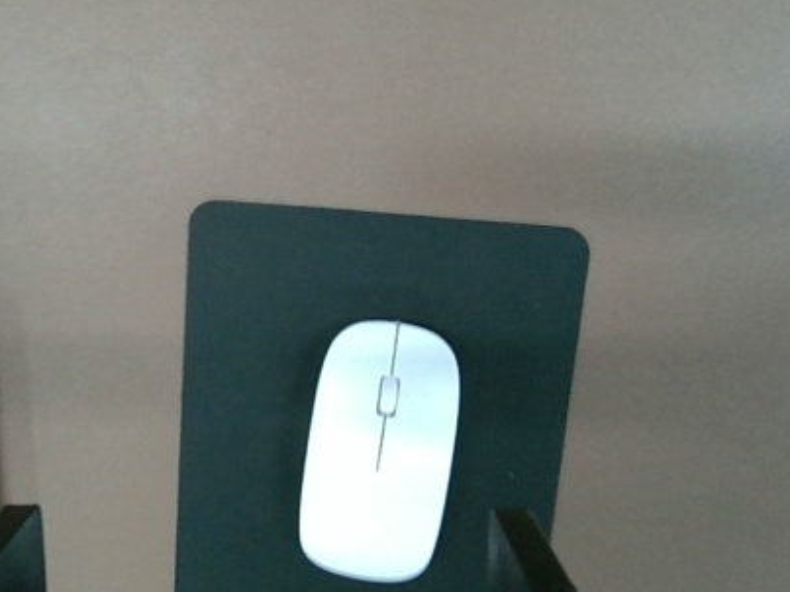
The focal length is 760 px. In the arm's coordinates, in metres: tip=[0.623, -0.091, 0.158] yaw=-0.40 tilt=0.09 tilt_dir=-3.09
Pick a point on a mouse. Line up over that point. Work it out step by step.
Mouse: pixel (389, 385)
Spot straight below the gripper: (317, 371)
Error right in the picture ≈ 0.029 m
Error up in the picture ≈ -0.004 m
Picture right, in the arm's axes = (cos(yaw), sin(yaw)) = (cos(-0.40), sin(-0.40)) = (0.921, -0.389)
Picture up, in the arm's axes = (-sin(yaw), cos(yaw)) = (0.389, 0.921)
Move = error right · picture right + error up · picture up = 0.029 · (0.921, -0.389) + (-0.004) · (0.389, 0.921) = (0.025, -0.015) m
New position = tip + move = (0.623, -0.091) + (0.025, -0.015) = (0.648, -0.106) m
Distance to move = √(0.025² + (-0.015)²) = 0.029 m
Lined up to begin with (within 0.02 m)? 0.029 ≥ 0.02, so no
